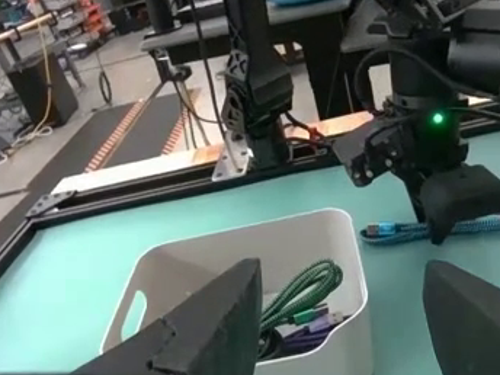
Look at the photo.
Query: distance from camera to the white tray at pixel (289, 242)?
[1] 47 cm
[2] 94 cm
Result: 1
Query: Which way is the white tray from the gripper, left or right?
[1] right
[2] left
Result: 2
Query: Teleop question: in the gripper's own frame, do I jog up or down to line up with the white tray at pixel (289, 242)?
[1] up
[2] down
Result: 2
